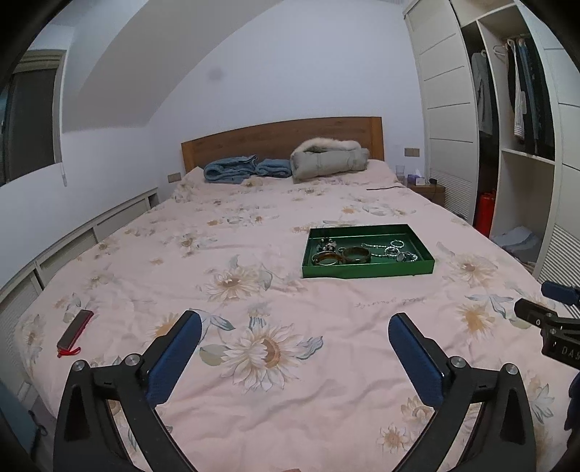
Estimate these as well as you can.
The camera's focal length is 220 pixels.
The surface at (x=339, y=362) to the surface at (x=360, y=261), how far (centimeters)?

approx 27.7 cm

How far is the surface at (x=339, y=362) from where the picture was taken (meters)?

The surface at (x=339, y=362) sits about 0.282 m away.

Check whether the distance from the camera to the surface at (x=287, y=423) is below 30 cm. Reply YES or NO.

YES

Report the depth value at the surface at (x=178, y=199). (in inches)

58.0 in.

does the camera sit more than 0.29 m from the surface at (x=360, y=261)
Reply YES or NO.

YES

